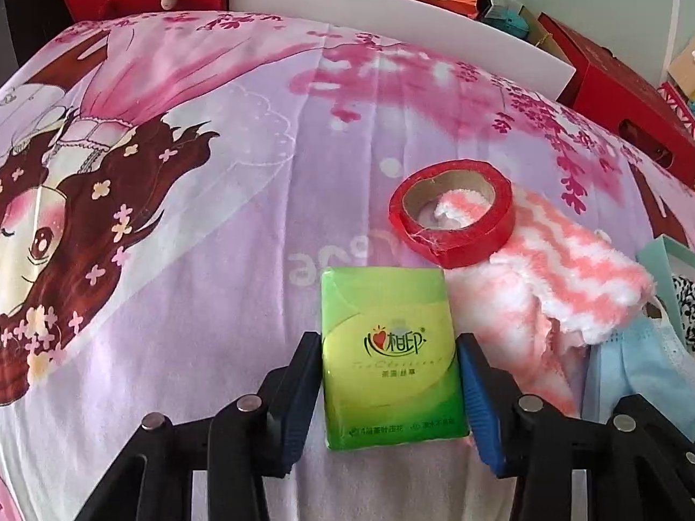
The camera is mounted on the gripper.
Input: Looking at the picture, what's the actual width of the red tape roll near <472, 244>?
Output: About 54mm across.
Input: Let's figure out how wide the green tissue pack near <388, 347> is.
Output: The green tissue pack near <388, 347>: about 44mm.
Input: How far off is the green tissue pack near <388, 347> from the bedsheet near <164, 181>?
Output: ~133mm
